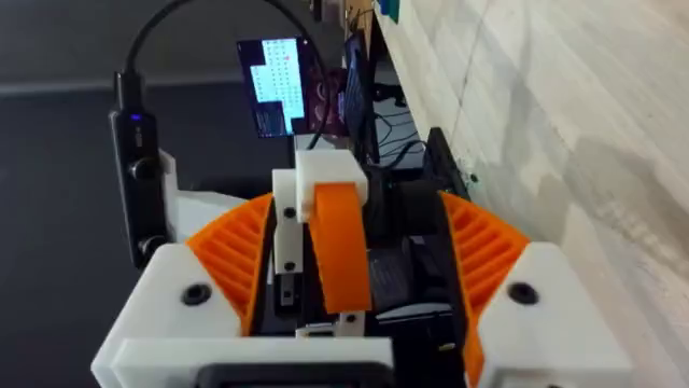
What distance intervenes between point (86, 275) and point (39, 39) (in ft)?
7.348

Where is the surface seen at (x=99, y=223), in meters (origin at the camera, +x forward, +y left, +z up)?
(2.275, 1.442, -0.204)

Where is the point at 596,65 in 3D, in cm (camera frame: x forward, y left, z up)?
(22.8, -14.4, 7.1)

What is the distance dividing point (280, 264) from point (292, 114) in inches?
83.02

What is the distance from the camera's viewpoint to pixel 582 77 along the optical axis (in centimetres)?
23.9

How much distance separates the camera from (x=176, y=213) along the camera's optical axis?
0.308m

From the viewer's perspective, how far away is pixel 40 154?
2688mm

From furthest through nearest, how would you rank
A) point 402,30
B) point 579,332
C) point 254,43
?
point 254,43, point 402,30, point 579,332

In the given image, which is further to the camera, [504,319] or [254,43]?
[254,43]

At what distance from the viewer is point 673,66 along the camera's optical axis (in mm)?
182

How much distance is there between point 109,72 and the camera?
337.7cm

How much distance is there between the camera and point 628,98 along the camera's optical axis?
0.208 meters

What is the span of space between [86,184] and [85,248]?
0.527 m

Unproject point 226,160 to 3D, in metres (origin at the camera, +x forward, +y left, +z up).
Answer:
(3.137, 0.974, 0.227)

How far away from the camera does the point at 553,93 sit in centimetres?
26.8

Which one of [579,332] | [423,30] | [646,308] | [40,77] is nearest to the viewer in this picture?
[579,332]

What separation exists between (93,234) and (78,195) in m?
0.370

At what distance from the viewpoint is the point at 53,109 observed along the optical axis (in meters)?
3.036

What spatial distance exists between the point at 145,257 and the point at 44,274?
2.277 meters

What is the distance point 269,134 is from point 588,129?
227.5 centimetres

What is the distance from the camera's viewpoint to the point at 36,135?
9.256 ft

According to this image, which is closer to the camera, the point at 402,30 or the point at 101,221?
the point at 402,30
